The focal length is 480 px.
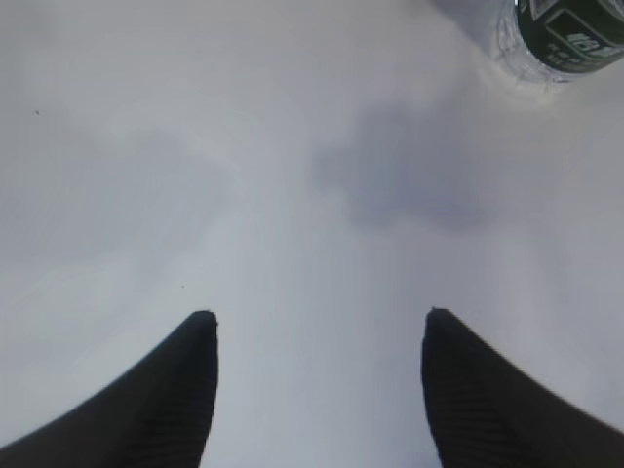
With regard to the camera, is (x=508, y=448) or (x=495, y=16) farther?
(x=495, y=16)

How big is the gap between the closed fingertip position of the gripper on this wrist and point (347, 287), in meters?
0.139

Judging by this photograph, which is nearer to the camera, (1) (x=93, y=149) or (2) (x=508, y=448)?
(2) (x=508, y=448)

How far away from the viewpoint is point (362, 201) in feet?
0.850

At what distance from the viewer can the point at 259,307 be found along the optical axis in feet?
0.843

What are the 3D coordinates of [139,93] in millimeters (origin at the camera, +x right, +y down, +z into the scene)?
(-91, -66, 254)

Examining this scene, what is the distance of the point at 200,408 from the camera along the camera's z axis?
0.337ft

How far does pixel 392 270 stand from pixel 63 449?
0.687 ft

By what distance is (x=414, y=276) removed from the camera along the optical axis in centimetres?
26.0

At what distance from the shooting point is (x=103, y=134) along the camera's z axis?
0.254 metres

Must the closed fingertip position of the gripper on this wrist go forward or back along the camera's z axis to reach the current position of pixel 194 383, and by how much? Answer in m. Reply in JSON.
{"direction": "back", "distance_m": 0.022}

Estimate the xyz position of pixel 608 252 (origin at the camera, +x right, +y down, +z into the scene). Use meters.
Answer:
(0.162, 0.018, 0.264)

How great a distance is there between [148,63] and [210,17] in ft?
0.134

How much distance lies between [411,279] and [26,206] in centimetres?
20.7

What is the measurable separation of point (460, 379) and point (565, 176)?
208 mm

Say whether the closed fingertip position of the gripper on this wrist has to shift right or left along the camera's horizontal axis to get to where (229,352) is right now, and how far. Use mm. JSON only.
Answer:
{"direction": "left", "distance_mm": 46}

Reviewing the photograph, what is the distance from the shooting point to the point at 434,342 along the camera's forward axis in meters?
0.109

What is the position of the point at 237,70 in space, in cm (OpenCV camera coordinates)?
(-4.0, -7.9, 25.6)

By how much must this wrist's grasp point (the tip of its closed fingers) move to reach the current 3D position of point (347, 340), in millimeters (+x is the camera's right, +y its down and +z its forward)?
(17, 34, 138)

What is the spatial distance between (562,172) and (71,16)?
27.4 cm

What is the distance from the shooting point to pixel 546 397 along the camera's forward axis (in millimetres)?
80

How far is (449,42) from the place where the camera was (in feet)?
0.855

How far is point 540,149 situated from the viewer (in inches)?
10.33

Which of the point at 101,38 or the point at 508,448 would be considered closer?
the point at 508,448
